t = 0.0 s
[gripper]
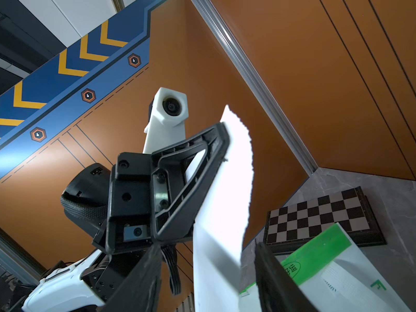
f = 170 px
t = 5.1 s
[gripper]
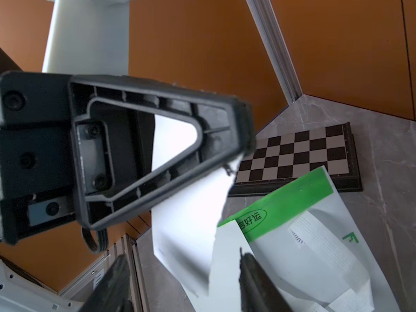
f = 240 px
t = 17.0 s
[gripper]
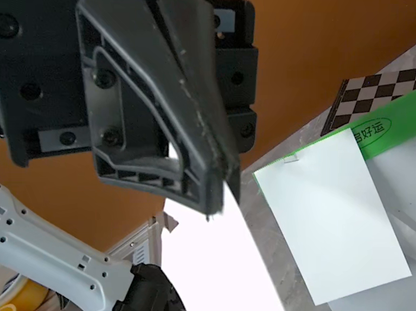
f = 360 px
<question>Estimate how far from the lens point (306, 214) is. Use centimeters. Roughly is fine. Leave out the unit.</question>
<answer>31</answer>
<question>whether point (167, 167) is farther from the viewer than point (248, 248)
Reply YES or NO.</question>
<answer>YES</answer>
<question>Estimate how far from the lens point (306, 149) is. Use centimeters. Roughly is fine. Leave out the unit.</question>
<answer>30</answer>
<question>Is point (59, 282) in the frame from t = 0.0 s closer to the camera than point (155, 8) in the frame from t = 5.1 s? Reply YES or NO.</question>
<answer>YES</answer>
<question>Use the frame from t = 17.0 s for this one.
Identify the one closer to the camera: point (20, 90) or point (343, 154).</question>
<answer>point (20, 90)</answer>
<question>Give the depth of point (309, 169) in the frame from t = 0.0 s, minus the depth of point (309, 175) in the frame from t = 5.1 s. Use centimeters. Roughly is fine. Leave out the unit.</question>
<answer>55</answer>
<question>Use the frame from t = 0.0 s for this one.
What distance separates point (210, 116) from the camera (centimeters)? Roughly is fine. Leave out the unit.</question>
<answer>71</answer>
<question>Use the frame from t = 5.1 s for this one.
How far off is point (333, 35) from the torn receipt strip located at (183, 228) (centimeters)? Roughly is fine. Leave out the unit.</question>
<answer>65</answer>
